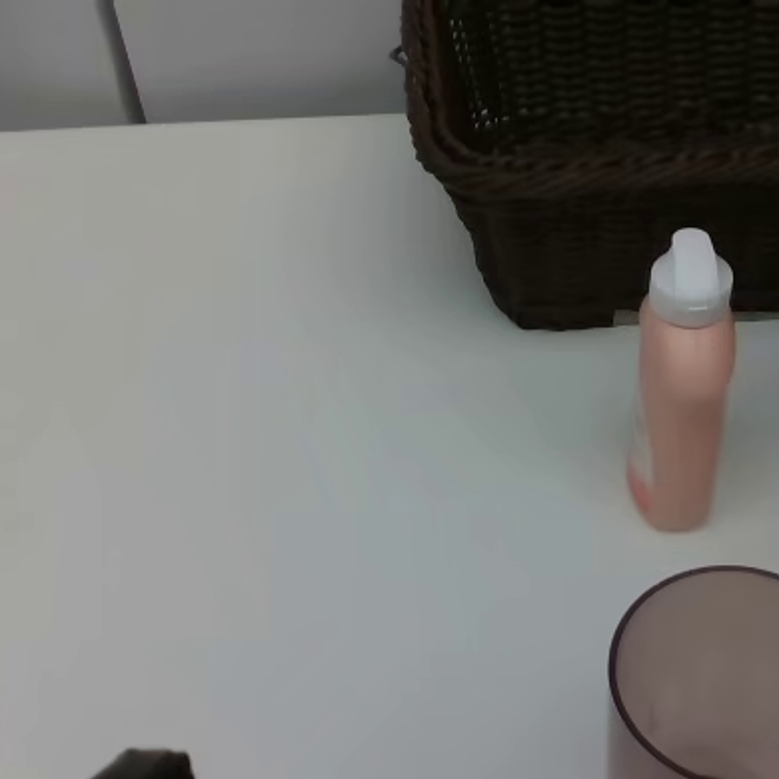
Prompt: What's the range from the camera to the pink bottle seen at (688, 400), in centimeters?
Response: 41.9

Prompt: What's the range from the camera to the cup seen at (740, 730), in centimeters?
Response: 38.6

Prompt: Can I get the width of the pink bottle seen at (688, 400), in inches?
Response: 1.2

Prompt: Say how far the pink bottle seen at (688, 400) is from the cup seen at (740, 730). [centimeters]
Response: 11.3

